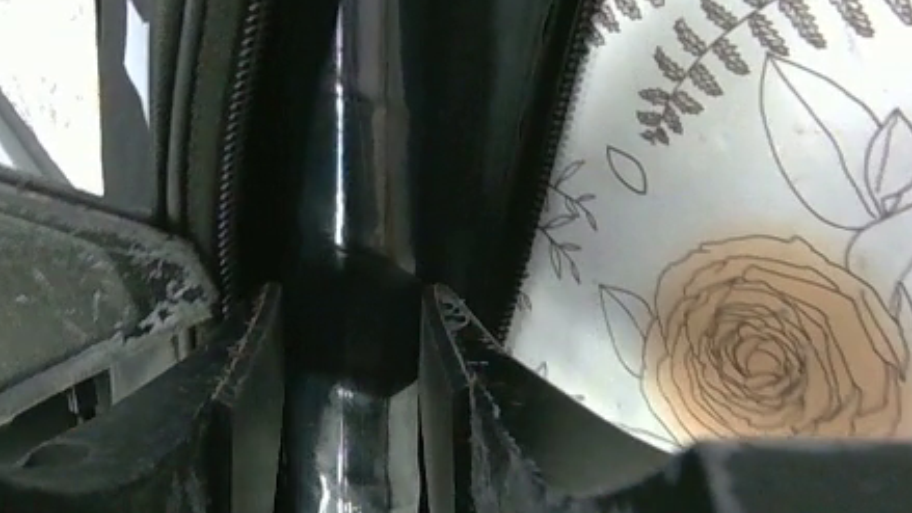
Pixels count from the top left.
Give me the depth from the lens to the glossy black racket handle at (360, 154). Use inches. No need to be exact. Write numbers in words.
five inches
